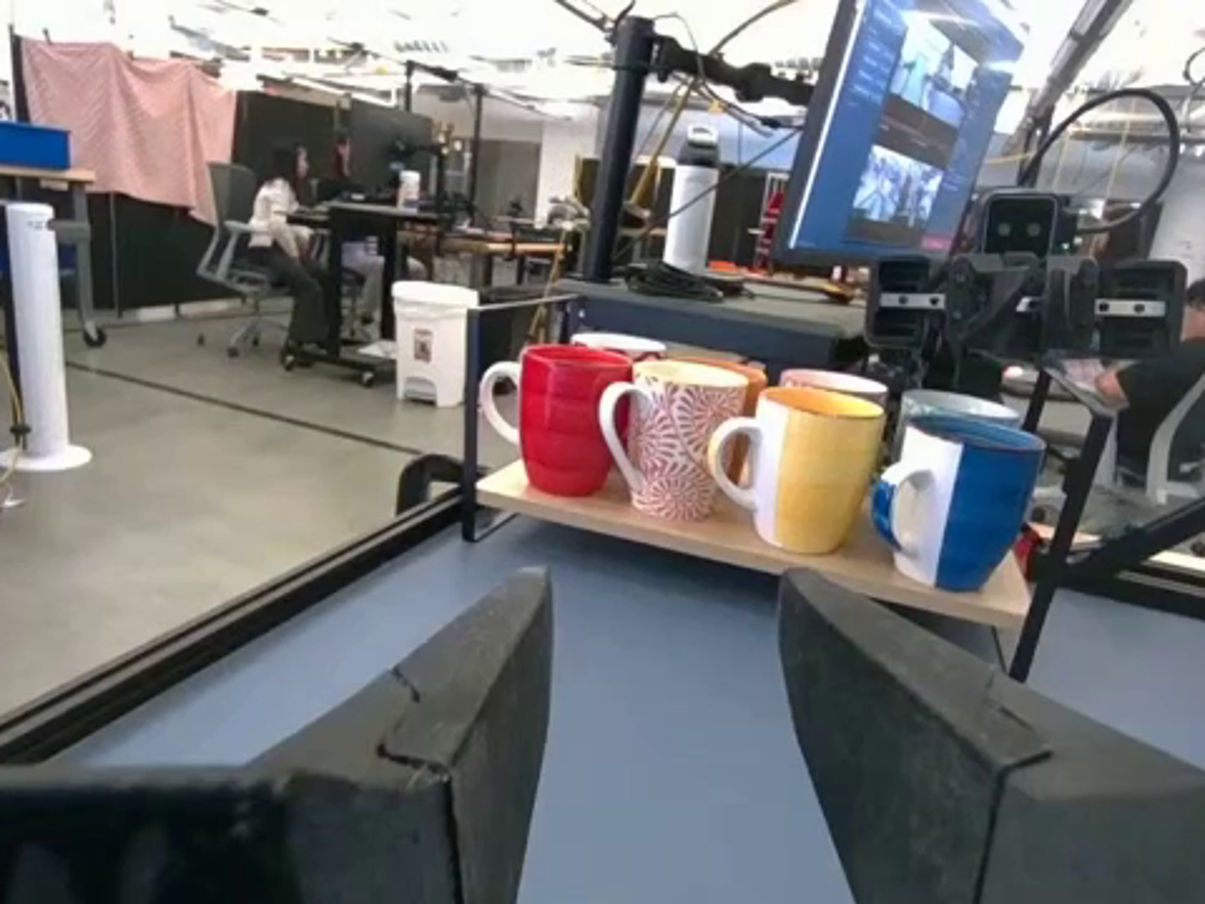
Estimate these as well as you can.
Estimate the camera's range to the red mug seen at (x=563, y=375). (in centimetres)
59.0
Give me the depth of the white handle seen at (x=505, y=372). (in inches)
25.0
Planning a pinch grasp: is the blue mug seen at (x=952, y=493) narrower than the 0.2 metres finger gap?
yep
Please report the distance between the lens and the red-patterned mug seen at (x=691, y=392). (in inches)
22.2
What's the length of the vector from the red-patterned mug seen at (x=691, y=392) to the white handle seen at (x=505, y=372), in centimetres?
15.5
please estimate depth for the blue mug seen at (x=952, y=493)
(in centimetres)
50.3
